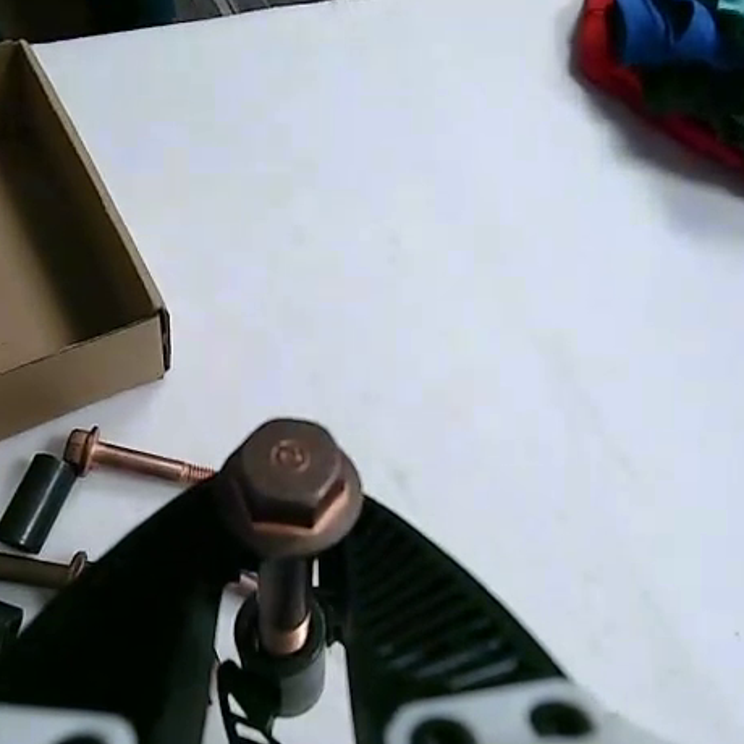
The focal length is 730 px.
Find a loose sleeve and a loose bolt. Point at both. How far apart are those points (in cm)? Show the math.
Loose sleeve: at (36, 502), depth ≈ 27.3 cm
Loose bolt: at (135, 458), depth ≈ 29.4 cm
Offset across the image ≈ 3.4 cm
Depth offset = 29.4 - 27.3 = 2.1 cm
Total distance = √(offset across the image² + depth offset²) = √(3.4² + 2.1²) = 4.0 cm
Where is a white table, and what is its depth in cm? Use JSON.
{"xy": [479, 251], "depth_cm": 38.5}
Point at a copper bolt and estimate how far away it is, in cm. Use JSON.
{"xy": [290, 477], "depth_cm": 10.7}
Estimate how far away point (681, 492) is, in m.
0.34
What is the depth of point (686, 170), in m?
0.44
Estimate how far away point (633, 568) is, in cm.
31.8
